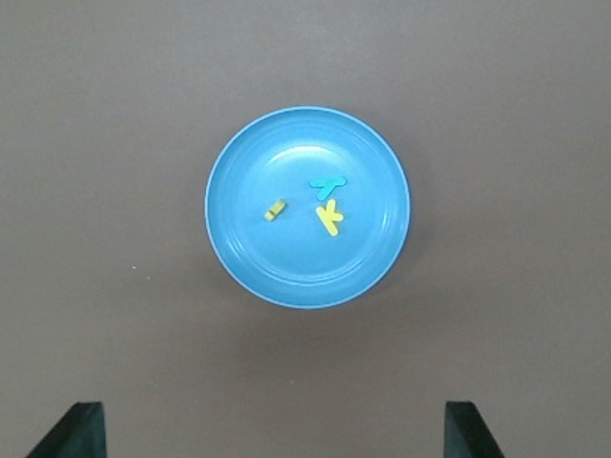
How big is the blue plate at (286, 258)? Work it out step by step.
Physical size ≈ 19.6 cm
Edges: (236, 279), (378, 136)
Size in pixels = √((378 - 236)² + (279 - 136)²) = 202 px
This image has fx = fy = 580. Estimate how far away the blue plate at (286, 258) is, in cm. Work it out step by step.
Depth = focal length · physical size / size in pixels = 580 · 19.6 / 202 = 56.3 cm
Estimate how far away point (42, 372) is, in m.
0.599
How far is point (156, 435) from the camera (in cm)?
60.7
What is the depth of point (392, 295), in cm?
58.8
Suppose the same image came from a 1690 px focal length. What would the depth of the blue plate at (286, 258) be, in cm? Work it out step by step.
Depth = focal length · physical size / size in pixels = 1690 · 19.6 / 202 = 164.0 cm
